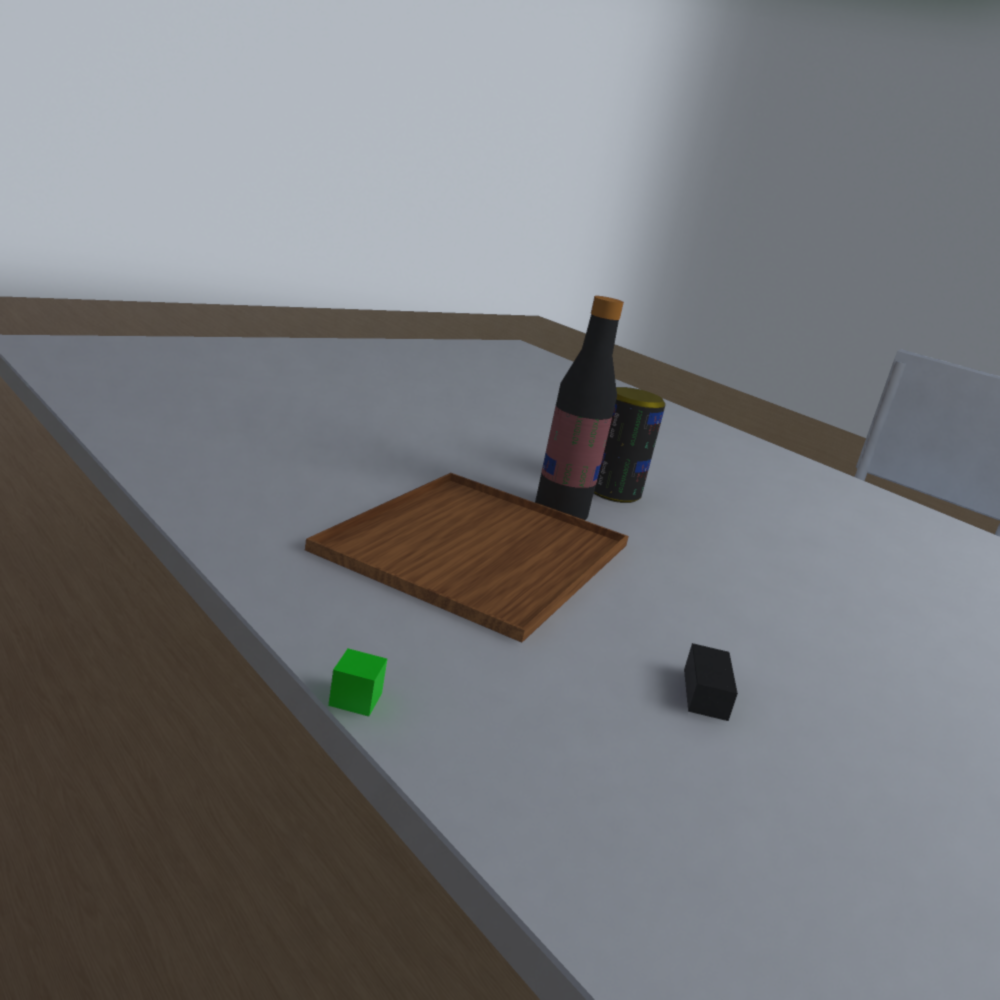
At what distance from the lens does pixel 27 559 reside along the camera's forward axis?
216.8 centimetres

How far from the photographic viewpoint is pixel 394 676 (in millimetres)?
602

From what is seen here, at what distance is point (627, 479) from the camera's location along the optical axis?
0.99 metres

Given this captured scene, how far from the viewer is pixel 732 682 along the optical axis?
24.73 inches

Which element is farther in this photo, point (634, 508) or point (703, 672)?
point (634, 508)

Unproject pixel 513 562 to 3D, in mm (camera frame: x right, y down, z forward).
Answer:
(12, 57, 798)

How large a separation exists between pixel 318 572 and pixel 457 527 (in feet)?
0.56

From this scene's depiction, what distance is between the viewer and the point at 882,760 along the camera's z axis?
616mm

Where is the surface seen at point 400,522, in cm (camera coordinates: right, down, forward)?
(-9.5, 2.2, 83.4)

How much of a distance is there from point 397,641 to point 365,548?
0.15m

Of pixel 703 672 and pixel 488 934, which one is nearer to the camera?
pixel 488 934

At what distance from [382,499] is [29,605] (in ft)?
4.84

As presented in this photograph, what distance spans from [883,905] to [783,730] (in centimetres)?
15.6

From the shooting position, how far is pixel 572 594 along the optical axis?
2.502 ft

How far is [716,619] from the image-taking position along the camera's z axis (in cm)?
77.3

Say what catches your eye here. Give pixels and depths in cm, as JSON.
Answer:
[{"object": "bottle", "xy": [582, 417], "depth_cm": 87.9}]

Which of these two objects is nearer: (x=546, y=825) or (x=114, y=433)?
(x=546, y=825)

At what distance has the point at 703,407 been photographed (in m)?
5.06
